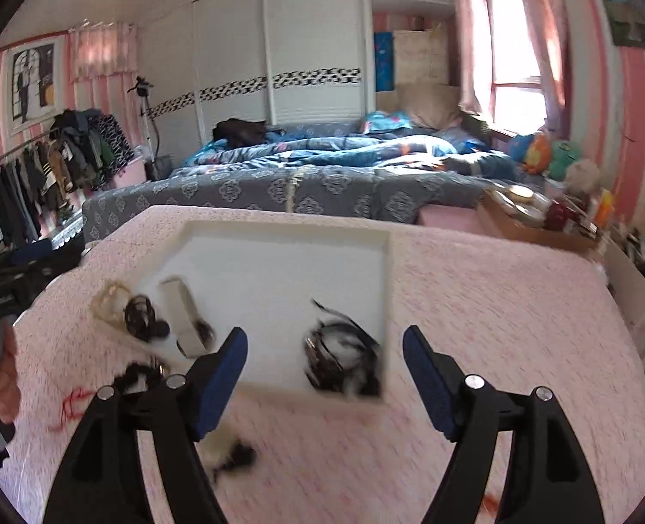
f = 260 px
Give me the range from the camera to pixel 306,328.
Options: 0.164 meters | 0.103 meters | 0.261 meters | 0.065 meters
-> 0.261 meters
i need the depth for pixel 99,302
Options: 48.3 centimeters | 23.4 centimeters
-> 23.4 centimeters
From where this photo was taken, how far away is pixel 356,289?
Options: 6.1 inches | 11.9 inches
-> 11.9 inches
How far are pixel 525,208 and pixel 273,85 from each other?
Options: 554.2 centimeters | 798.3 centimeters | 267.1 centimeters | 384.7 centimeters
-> 267.1 centimeters
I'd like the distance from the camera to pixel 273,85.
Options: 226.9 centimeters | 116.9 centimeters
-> 226.9 centimeters
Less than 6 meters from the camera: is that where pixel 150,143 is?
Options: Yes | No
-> Yes
